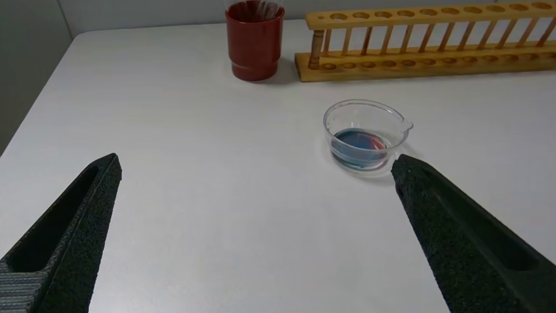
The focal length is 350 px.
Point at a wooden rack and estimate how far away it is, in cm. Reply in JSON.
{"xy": [521, 55], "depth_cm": 49.5}
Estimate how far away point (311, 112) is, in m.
0.46
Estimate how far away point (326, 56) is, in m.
0.52
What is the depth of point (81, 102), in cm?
50.1
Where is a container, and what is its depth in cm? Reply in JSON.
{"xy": [366, 126], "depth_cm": 42.6}
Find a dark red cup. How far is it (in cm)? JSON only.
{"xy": [255, 36], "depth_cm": 46.7}
